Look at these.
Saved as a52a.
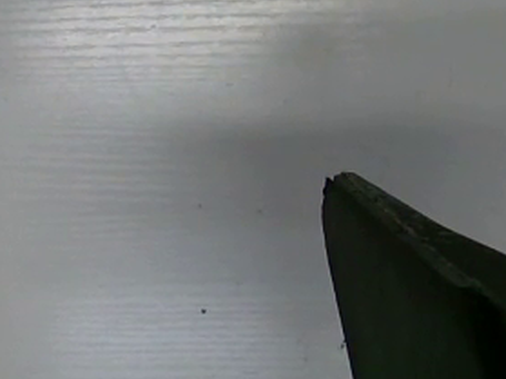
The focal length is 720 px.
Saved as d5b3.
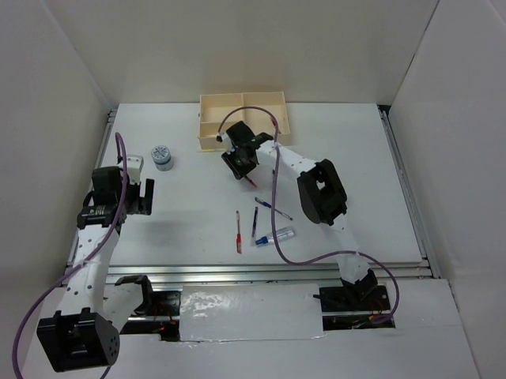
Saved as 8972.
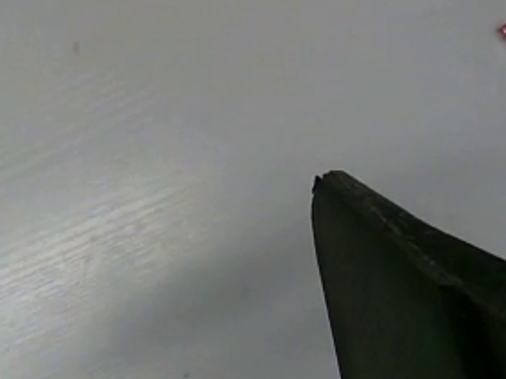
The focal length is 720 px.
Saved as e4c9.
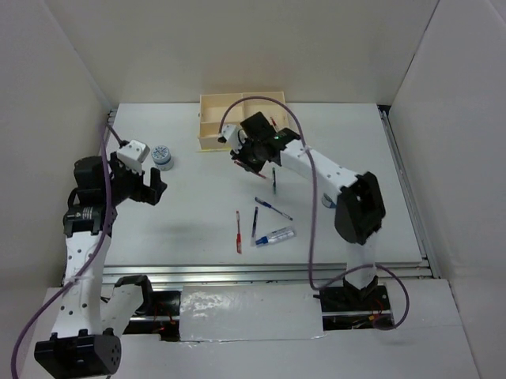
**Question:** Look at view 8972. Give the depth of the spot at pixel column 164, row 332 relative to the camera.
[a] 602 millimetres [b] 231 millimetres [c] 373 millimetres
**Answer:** c

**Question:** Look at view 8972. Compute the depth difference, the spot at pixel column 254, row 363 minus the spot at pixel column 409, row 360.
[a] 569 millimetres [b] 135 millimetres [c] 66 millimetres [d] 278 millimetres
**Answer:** d

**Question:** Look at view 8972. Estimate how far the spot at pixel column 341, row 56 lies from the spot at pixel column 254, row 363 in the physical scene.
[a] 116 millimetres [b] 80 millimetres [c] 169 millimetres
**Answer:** c

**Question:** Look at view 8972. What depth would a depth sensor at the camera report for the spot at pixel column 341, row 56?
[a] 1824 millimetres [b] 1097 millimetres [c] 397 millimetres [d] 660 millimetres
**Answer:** c

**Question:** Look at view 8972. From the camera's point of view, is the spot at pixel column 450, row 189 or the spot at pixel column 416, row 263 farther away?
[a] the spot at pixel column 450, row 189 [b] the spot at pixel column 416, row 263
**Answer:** a

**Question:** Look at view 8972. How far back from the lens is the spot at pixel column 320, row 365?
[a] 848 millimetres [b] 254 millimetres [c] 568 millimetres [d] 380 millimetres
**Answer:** d

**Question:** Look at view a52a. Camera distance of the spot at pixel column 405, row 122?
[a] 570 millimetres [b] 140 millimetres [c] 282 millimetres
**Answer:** c

